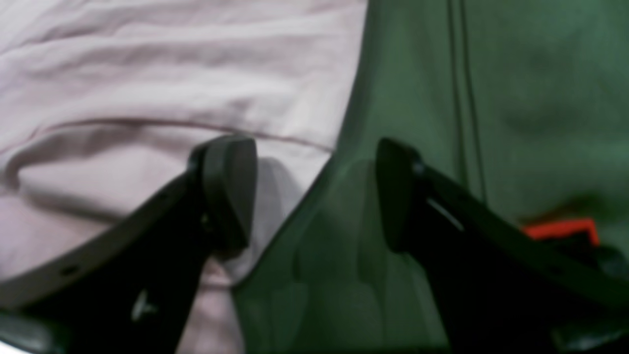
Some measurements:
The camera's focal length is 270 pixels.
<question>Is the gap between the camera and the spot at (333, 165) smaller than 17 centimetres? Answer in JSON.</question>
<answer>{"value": true}</answer>
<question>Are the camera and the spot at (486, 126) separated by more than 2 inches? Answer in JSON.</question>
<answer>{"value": true}</answer>
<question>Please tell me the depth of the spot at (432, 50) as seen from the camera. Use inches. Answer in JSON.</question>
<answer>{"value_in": 5.0}</answer>
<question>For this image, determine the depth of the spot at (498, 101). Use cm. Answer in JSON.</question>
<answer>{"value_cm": 12.0}</answer>
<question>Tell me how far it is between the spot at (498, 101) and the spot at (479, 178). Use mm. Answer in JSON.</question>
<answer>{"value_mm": 37}</answer>
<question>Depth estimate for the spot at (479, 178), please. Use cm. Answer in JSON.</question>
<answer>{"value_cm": 11.3}</answer>
